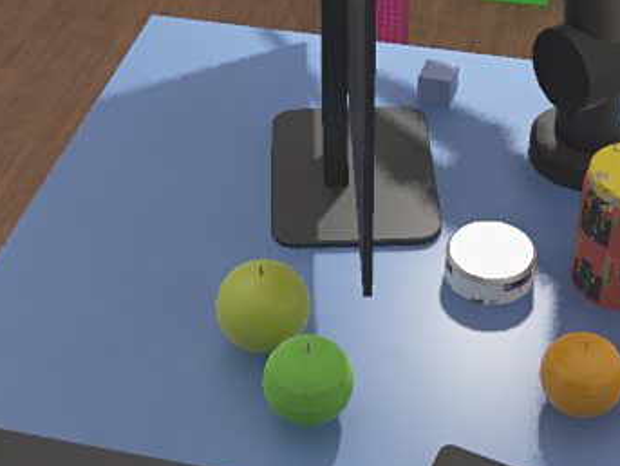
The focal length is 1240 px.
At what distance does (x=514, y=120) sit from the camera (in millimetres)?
1362

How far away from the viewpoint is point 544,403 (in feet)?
3.50

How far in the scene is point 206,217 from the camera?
125.4 cm

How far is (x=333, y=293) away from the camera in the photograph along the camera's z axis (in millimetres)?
1170

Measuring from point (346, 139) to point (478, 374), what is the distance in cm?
27.8

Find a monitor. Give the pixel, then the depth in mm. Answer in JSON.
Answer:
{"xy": [400, 130], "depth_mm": 1336}

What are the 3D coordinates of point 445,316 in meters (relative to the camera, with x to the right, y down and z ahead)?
(0.125, 0.077, 1.145)

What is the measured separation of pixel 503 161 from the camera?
1.31 meters

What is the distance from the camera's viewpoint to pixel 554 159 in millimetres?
1258

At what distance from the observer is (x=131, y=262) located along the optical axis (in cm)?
120.8

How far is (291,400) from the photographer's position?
101.4 cm

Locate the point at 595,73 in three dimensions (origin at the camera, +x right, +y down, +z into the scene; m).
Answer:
(0.273, -0.152, 1.168)
